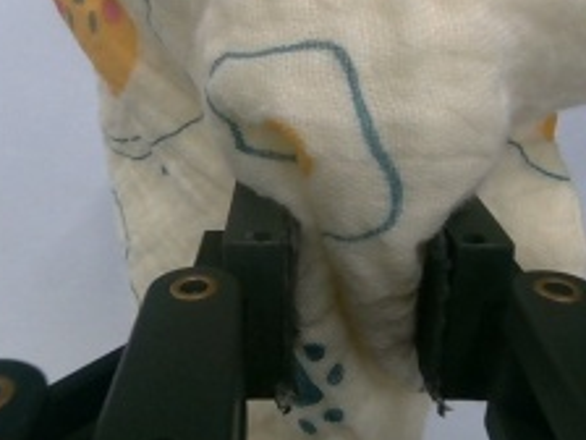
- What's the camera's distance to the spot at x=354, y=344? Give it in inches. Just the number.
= 4.0
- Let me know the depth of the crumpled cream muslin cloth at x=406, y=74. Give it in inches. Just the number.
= 3.0
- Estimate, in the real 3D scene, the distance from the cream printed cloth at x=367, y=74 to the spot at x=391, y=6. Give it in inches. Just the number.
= 0.4
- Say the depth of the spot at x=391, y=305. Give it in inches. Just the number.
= 3.7
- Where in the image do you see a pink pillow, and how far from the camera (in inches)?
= Not in view.
